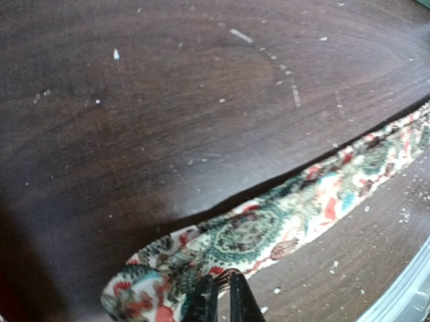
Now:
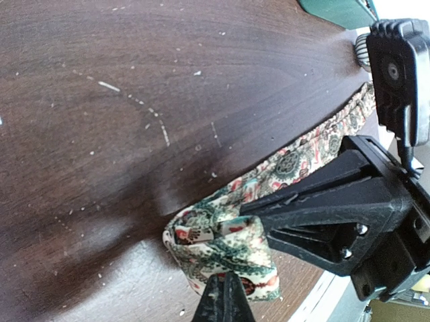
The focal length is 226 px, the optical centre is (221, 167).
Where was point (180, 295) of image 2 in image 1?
[281, 271]
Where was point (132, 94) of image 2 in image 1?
[265, 48]
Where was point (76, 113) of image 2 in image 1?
[207, 56]
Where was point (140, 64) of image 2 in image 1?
[270, 20]
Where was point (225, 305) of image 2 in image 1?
on the gripper
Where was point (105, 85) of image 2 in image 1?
[237, 34]
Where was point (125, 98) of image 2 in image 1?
[257, 51]
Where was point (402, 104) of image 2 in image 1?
out of view
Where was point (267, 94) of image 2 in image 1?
[381, 73]
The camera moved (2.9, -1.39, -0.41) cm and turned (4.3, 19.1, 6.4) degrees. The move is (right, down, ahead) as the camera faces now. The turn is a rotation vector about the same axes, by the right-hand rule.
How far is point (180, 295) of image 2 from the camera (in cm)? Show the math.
Same point in image 1: (281, 271)
Lens distortion: too large to triangulate
Depth ≈ 13.3 cm
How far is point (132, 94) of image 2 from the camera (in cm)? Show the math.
Same point in image 1: (265, 48)
Lens distortion: too large to triangulate
Depth ≈ 11.4 cm
